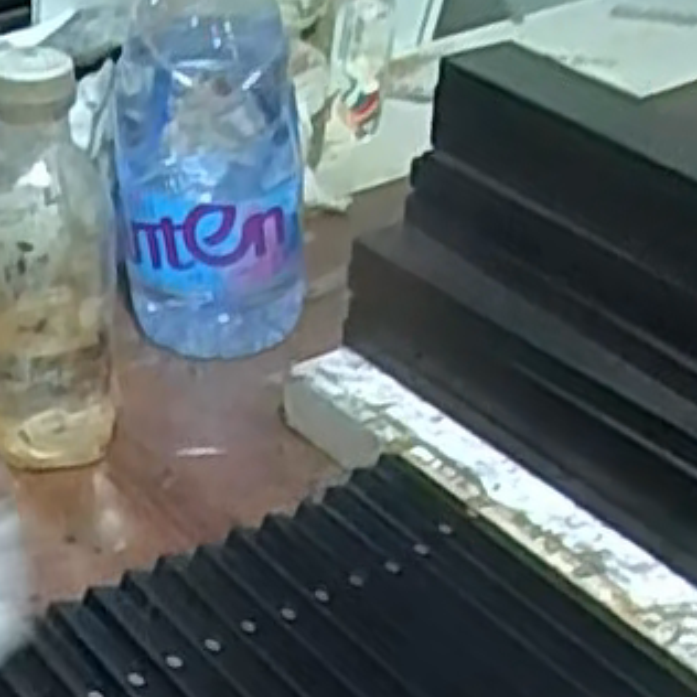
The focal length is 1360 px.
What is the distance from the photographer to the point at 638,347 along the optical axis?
57.4 centimetres

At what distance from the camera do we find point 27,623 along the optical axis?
1.745 feet

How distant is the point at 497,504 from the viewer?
624 millimetres

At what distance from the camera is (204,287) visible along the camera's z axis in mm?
767

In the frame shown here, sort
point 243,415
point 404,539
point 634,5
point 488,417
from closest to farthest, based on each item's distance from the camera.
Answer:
point 404,539 < point 488,417 < point 243,415 < point 634,5

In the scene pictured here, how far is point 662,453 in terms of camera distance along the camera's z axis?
1.916 feet

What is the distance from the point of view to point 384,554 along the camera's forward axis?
587 millimetres

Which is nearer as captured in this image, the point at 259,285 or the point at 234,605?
the point at 234,605

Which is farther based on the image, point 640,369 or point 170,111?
point 170,111

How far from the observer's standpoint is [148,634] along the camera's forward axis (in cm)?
54.9

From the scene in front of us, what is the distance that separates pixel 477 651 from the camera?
0.538m

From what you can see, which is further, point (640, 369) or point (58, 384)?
point (58, 384)

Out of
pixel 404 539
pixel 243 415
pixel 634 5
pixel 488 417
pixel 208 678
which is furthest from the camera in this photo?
pixel 634 5

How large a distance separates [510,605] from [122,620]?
0.531 ft

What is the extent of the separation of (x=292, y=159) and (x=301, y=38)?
0.284 m

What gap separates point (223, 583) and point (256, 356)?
234 millimetres

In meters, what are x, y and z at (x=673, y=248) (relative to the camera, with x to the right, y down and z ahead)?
(0.125, -0.038, 0.537)

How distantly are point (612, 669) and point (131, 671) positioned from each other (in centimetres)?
19.0

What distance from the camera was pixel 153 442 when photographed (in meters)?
0.724

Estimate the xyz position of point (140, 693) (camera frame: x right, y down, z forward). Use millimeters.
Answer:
(-81, 135, 520)

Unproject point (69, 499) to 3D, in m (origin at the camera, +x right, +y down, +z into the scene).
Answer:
(-0.143, 0.077, 0.685)

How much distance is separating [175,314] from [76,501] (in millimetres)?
143
